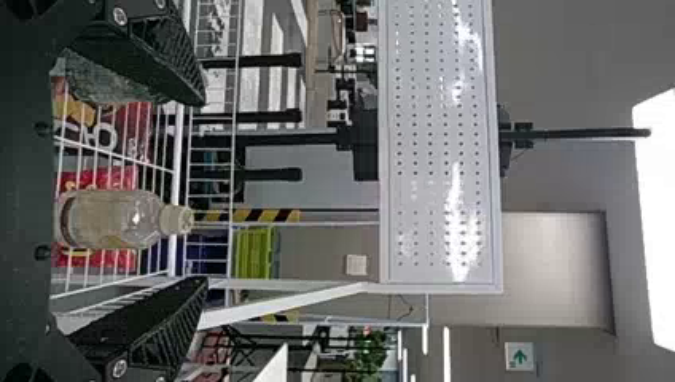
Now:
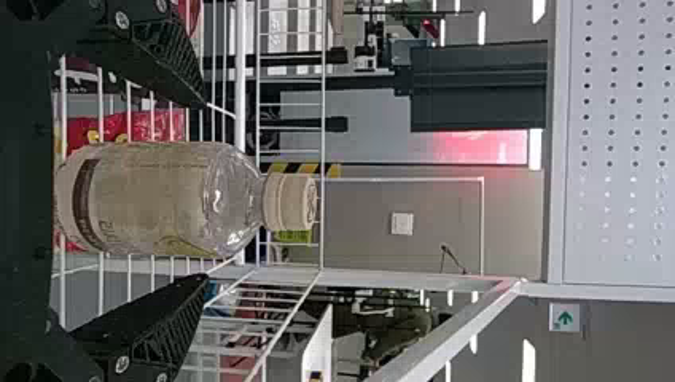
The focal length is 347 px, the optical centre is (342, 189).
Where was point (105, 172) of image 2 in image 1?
[77, 204]
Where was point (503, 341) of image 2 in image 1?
out of view
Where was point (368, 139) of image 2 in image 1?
[325, 187]
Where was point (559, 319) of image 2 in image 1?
[514, 357]
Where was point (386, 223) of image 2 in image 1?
[341, 264]
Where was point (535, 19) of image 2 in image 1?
hidden
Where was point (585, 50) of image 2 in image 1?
[397, 131]
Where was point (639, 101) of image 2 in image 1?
[432, 163]
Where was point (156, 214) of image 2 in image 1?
[102, 224]
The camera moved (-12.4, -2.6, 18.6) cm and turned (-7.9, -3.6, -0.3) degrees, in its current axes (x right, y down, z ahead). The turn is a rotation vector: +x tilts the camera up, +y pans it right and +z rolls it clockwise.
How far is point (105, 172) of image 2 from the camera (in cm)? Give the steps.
Same point in image 1: (77, 204)
Lens distortion: small
With the camera's turn undone = (77, 204) rotated by (7.9, 3.6, 0.3) degrees = (109, 155)
Parallax in y = 155 - 172 = -17 px
Pixels from centre = 155 - 189 = -34 px
Depth = (focal length × move down - pixels from centre × move ahead) / parallax = (347 × (-2.6) - (-34) × 18.6) / (-17) = (-902.2 - (-632.4)) / (-17) = -269.8 / (-17) = 15.9 cm
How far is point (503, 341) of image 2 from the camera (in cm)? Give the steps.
Same point in image 1: out of view, so can't triangulate
Depth by eye ≈ 288.8 cm
